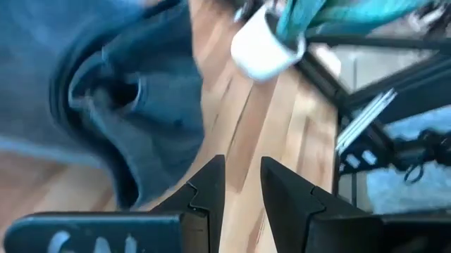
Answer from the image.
### how to center the jaws on the fabric at x=125, y=90? left or right, up or down, how much
In centimetres, please.
10.6 to the left and 1.6 up

### How far does the arm still need to advance before the fingertips are even with the fabric at x=125, y=90 (centimetres)?
11.8

